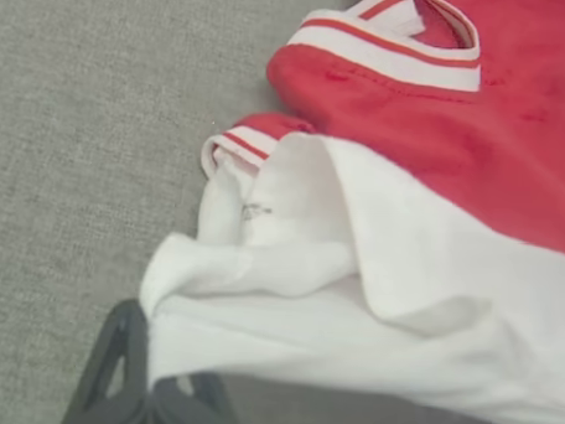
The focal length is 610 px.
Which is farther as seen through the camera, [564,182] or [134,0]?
[134,0]

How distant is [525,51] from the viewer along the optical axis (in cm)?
30.9

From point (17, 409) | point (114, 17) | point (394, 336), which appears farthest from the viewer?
point (114, 17)

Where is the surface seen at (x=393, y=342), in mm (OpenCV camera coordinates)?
(20, 24, 115)

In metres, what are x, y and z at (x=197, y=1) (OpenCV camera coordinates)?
(-0.039, -0.094, 0.279)

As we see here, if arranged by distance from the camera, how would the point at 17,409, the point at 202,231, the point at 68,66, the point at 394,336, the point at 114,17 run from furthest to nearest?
the point at 114,17 → the point at 68,66 → the point at 202,231 → the point at 17,409 → the point at 394,336

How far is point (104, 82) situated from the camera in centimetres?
22.2

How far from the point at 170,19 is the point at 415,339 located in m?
0.193

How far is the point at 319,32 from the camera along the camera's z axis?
0.246m

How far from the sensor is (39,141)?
19.3cm

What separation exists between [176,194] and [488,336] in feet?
0.374

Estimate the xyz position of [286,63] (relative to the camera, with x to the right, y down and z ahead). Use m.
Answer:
(0.001, -0.056, 0.240)

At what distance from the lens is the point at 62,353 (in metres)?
0.153

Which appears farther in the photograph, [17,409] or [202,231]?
[202,231]

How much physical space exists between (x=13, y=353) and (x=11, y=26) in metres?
0.137

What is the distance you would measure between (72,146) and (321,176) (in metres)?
0.096

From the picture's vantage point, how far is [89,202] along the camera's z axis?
18.5cm

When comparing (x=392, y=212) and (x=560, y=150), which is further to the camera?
(x=560, y=150)

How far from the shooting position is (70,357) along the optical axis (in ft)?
0.502

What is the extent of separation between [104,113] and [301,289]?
12.8 centimetres

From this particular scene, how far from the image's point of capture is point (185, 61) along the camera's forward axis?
0.247m

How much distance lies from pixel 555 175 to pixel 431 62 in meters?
0.064

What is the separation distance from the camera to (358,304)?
0.118 meters
